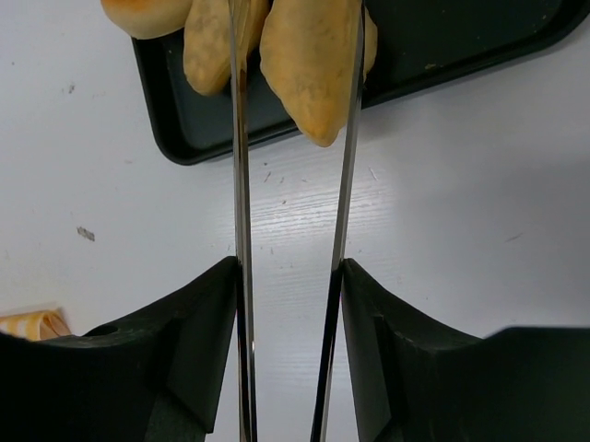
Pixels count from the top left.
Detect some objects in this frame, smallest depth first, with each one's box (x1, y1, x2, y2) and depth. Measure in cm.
1. black tray: [134, 0, 590, 165]; 25.5 cm
2. orange striped cloth: [0, 310, 72, 341]; 45.0 cm

